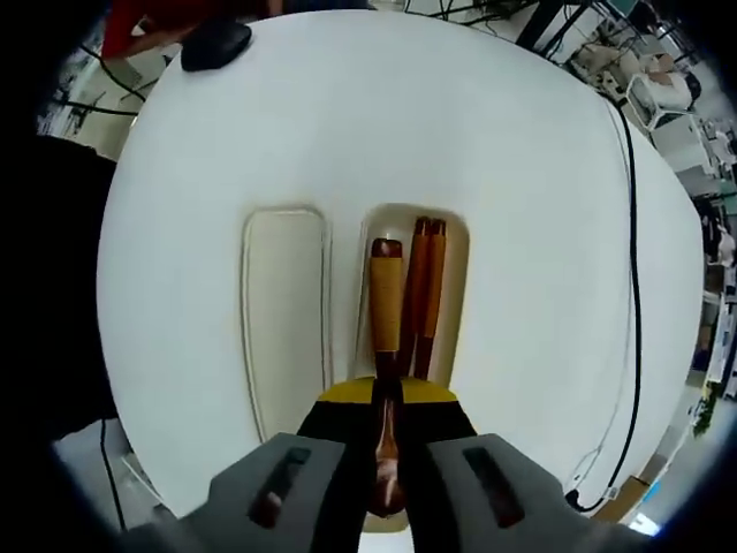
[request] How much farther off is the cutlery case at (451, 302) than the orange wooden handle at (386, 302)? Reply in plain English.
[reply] The depth of the cutlery case at (451, 302) minus the depth of the orange wooden handle at (386, 302) comes out to 0.030 meters.
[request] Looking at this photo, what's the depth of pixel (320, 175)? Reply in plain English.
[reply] The depth of pixel (320, 175) is 0.134 meters.
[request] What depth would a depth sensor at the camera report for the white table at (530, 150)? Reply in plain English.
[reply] The white table at (530, 150) has a depth from the camera of 0.141 meters.
